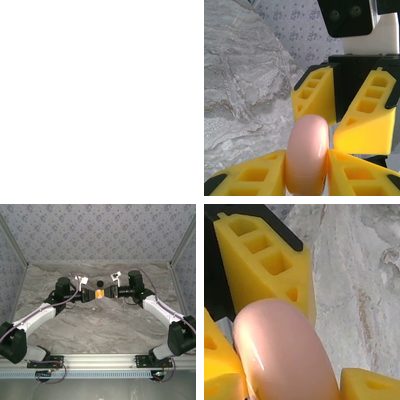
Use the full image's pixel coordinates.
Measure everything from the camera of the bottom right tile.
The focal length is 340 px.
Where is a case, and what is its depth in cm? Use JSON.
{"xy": [291, 387], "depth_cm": 8.1}
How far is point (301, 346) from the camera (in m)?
0.085
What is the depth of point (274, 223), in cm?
12.9
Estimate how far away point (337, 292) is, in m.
0.476
